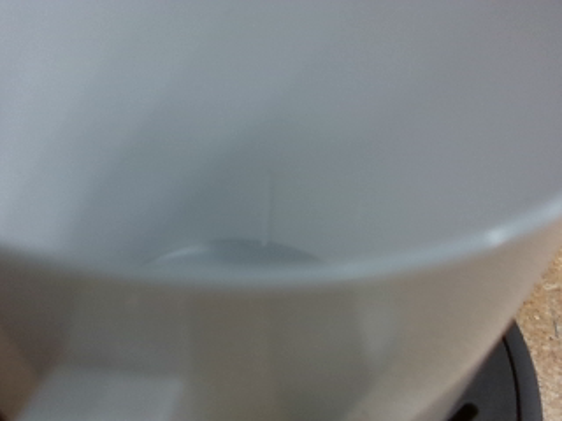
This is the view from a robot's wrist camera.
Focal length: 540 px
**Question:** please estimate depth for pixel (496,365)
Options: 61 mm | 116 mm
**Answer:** 116 mm

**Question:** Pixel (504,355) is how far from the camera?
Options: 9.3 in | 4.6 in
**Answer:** 4.6 in

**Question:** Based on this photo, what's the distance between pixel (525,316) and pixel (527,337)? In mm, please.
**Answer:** 8 mm

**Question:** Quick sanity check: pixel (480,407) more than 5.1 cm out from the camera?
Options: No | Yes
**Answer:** Yes

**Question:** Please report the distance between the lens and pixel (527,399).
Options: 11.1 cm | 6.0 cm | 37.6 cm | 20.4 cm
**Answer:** 11.1 cm

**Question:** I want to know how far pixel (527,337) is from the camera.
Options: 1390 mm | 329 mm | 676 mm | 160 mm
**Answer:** 160 mm

